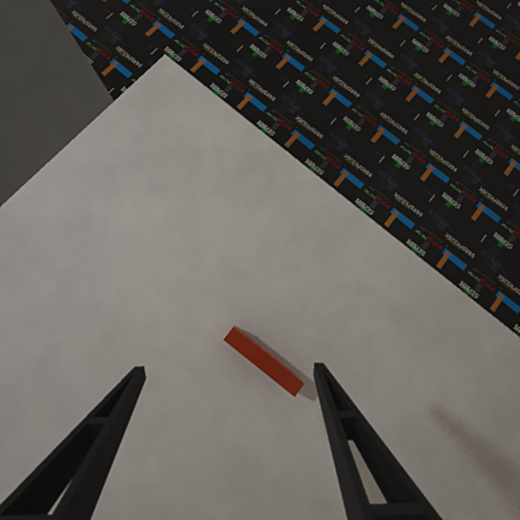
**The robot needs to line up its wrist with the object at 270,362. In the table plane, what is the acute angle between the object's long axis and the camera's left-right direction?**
about 38 deg

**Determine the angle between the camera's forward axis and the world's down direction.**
about 10 deg

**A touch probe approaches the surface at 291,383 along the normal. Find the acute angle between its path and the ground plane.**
about 90 deg

